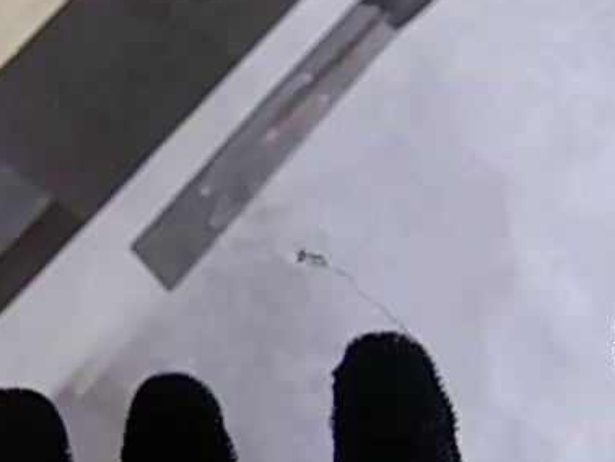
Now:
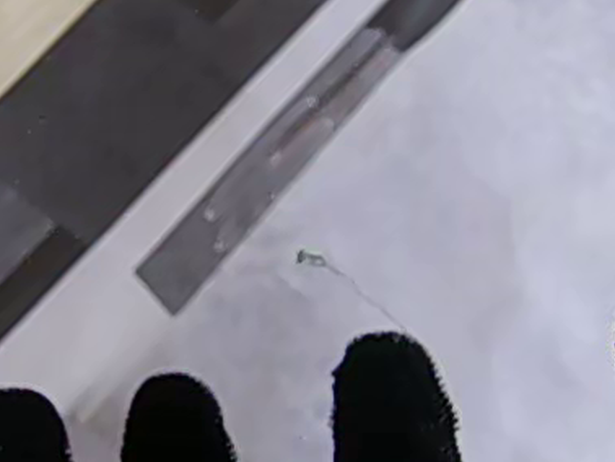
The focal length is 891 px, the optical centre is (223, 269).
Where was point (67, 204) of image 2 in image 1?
[63, 179]
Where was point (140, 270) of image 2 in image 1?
[136, 246]
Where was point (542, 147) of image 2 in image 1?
[536, 123]
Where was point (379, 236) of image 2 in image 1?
[374, 212]
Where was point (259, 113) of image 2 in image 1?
[254, 89]
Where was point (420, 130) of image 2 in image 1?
[415, 107]
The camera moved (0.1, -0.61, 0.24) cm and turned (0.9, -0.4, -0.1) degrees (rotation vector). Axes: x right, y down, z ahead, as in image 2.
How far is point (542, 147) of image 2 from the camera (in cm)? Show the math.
Same point in image 1: (536, 123)
Lens distortion: small
With the camera's turn undone = (536, 123) rotated by (-0.9, 0.4, 0.1) degrees = (542, 138)
Shift in y = 138 - 147 = -9 px, too small to triangulate
Depth ~ 57.2 cm
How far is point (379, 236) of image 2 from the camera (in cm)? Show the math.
Same point in image 1: (374, 212)
Lens distortion: small
With the camera's turn undone = (374, 212) rotated by (-0.9, 0.4, 0.1) degrees = (380, 226)
Shift in y = 226 - 236 = -10 px
Pixels from centre = 226 - 269 = -43 px
Depth = (focal length * move down - pixels from centre * move ahead) / shift = (891 * (-0.61) - (-43) * 0.24) / (-10) = (-543.51 - (-10.32)) / (-10) = -533.19 / (-10) = 53.3 cm
